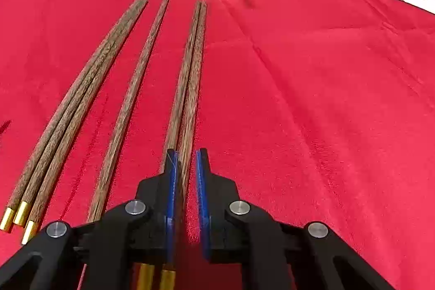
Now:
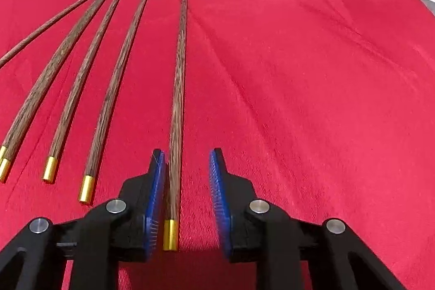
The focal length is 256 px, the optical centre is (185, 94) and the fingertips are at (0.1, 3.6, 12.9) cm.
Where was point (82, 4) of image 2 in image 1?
[121, 11]
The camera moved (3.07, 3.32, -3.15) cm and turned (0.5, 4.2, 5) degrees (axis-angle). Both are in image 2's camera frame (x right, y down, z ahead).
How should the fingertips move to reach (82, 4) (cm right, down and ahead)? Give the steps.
Match in image 1: (121, 11)
Lens distortion: too large to triangulate
Depth ≈ 27.9 cm
Right of the camera ≈ -12.5 cm
Down from the camera ≈ -11.0 cm
Offset = (right, down, depth) − fingertips = (-12.5, -11.0, 27.9) − (0.1, 3.6, 12.9) = (-12.6, -14.6, 15.0) cm
Is that point where the fingertips would close? no
